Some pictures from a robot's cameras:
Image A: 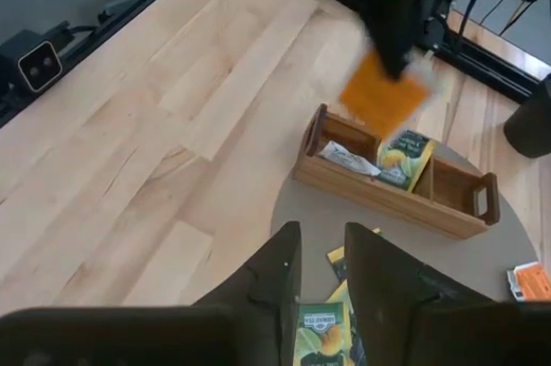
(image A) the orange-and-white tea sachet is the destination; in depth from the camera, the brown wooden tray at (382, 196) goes closer
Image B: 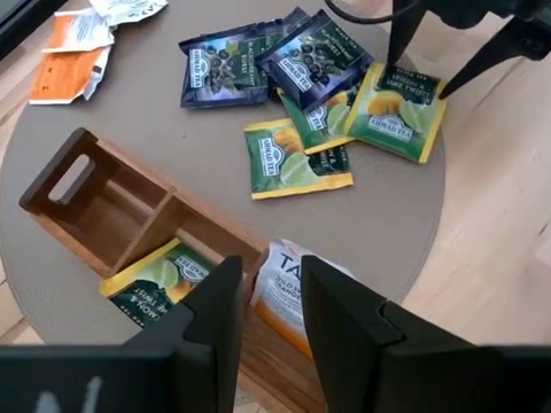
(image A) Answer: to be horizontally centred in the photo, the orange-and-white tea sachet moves left.
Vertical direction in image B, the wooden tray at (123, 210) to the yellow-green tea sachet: up.
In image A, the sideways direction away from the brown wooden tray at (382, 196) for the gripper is left.
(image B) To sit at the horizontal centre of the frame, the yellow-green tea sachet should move left.
